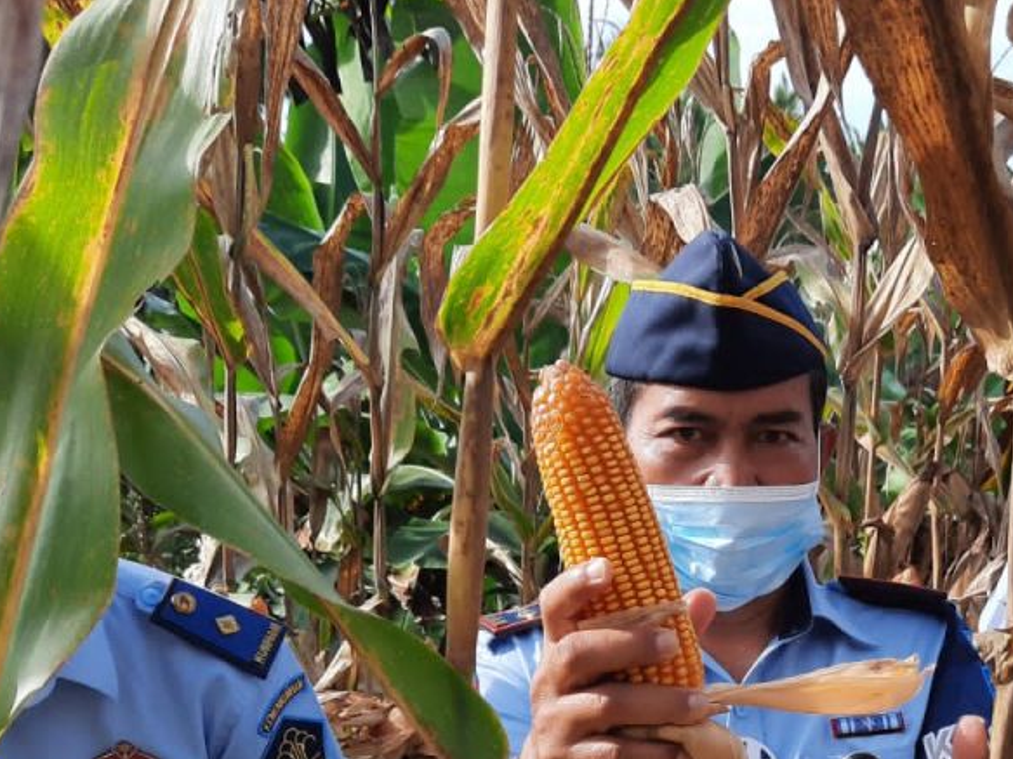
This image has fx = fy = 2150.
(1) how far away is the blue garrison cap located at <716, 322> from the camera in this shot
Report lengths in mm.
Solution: 1688 mm
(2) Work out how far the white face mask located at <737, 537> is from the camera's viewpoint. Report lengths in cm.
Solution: 168.1 cm
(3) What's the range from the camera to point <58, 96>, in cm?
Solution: 101.5 cm
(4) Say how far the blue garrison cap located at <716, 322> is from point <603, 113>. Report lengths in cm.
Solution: 57.6 cm
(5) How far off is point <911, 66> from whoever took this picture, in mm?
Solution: 1145 mm
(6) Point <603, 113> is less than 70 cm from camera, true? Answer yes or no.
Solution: no
